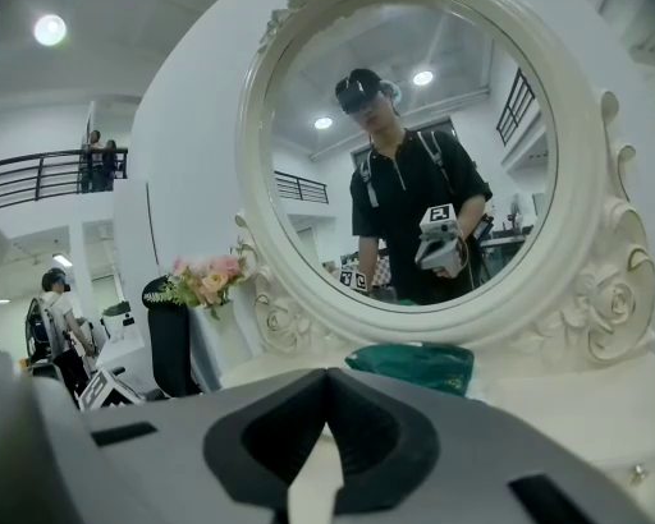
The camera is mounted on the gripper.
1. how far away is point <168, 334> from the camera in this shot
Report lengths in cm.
Depth: 75.5 cm.
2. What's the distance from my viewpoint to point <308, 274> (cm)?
32.2 cm.
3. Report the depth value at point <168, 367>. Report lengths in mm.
Close to 743 mm.
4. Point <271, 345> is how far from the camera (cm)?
It's 40.5 cm away.
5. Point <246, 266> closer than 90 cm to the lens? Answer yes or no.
Yes
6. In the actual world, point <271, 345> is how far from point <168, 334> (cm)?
Close to 77.0 cm.
